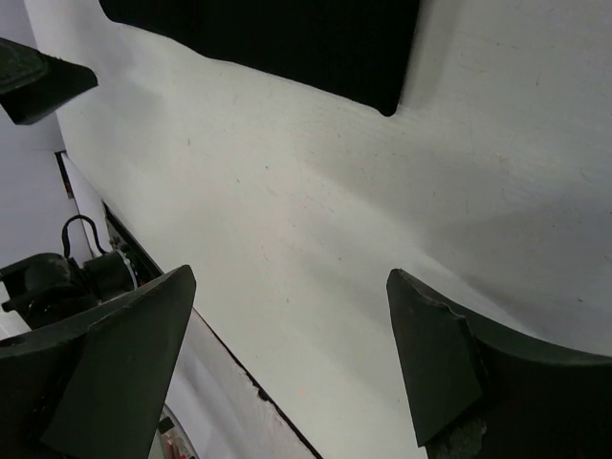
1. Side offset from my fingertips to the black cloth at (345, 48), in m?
0.021 meters to the right.
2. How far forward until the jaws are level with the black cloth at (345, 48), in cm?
6.7 centimeters.
